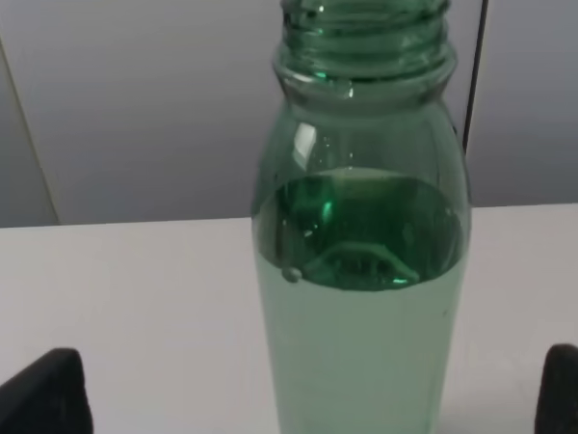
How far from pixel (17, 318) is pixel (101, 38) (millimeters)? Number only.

239

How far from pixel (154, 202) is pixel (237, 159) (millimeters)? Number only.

96

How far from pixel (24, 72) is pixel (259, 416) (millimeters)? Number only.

366

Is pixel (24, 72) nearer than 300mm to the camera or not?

no

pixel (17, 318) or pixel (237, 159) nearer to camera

pixel (17, 318)

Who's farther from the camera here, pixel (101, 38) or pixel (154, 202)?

pixel (154, 202)

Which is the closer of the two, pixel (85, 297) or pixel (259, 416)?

pixel (259, 416)

